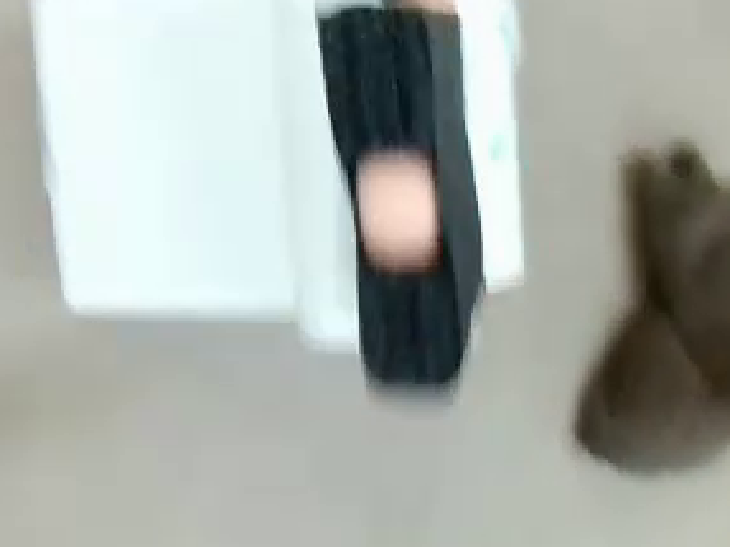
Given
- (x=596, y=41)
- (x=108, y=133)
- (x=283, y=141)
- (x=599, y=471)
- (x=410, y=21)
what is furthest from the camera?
(x=599, y=471)

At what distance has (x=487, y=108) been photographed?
0.958 feet

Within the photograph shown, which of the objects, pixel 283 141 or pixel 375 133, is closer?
pixel 375 133

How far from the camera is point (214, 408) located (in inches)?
12.72

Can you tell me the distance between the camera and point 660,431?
40.9 centimetres

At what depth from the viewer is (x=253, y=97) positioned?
0.247 metres

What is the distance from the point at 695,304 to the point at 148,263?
0.270 m

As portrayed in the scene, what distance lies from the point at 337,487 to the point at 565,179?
0.551ft

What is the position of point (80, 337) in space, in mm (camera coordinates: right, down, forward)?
(-94, 19, 292)

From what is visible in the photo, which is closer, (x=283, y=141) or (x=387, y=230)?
(x=387, y=230)

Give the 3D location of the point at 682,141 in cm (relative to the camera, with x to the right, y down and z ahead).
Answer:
(15.8, -7.0, 44.2)

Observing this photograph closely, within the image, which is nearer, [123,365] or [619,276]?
[123,365]

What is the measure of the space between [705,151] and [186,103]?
29.9 centimetres

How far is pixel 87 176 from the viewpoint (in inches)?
10.85

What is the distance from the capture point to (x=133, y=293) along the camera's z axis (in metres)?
0.278

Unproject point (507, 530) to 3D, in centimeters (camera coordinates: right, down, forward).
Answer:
(6.8, 11.9, 41.4)

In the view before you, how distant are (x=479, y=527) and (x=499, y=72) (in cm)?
21.0

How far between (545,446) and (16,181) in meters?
0.266

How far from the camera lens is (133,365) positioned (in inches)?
11.98

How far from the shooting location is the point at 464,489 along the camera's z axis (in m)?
0.394

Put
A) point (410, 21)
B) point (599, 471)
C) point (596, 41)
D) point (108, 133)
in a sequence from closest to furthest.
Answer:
point (410, 21), point (108, 133), point (596, 41), point (599, 471)

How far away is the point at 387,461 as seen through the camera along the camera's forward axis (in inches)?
14.51

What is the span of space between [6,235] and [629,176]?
28.0 centimetres
